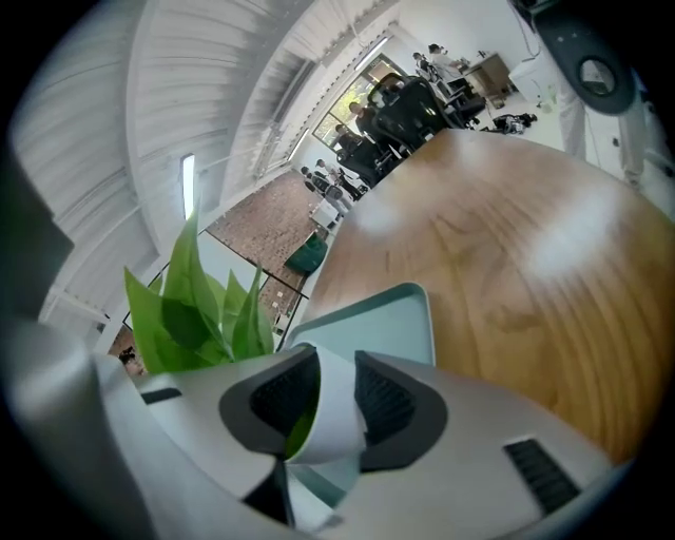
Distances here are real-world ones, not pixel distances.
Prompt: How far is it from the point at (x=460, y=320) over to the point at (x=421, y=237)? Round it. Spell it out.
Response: Fifteen centimetres.

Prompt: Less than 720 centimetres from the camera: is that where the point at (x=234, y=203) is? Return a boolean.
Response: True

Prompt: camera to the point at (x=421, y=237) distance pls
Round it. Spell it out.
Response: Twenty-three centimetres.

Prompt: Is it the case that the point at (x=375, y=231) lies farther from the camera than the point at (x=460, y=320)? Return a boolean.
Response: True

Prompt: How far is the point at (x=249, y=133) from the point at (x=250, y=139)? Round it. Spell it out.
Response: Nineteen centimetres.

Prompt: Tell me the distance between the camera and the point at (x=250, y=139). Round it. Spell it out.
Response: Two hundred sixty centimetres.

